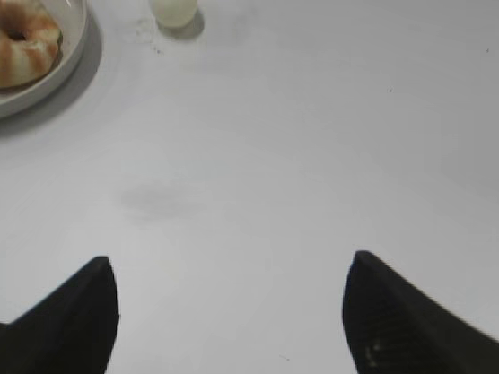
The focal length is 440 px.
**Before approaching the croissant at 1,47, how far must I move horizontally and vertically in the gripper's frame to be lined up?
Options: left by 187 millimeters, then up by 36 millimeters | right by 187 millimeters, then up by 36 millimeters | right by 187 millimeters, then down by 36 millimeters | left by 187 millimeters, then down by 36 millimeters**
left by 187 millimeters, then up by 36 millimeters

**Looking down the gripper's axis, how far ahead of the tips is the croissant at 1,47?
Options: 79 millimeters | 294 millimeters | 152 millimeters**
294 millimeters

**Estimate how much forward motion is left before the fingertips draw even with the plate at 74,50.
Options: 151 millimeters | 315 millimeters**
315 millimeters

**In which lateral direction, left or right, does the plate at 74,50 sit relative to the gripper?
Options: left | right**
left

